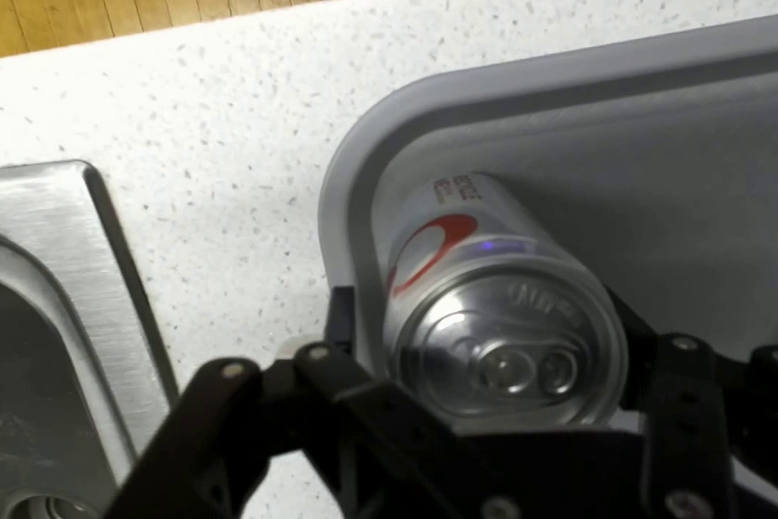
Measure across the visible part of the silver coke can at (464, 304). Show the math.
Physical size ~ 5.4 cm
Endpoints: (386, 311), (606, 292)
Size in pixels = sqrt((606 - 386)**2 + (311 - 292)**2) = 221 px
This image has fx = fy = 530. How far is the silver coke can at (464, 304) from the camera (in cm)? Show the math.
Distance = focal length * physical size / size in pixels = 530 * 5.4 / 221 = 13.0 cm
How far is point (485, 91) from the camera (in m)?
0.193
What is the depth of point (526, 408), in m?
0.134
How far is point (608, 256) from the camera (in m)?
0.221
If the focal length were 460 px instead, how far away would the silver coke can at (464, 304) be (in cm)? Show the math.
Distance = focal length * physical size / size in pixels = 460 * 5.4 / 221 = 11.2 cm
